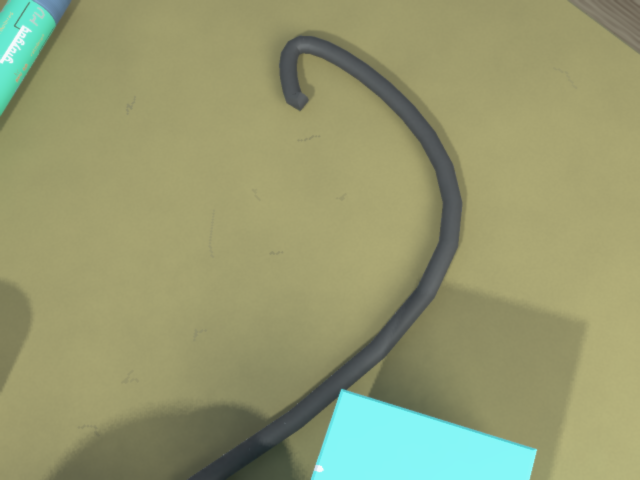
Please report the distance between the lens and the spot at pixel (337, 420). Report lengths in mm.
225
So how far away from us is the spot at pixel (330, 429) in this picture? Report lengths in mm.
225
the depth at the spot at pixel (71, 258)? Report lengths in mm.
300
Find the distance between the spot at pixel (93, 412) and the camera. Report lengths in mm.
278
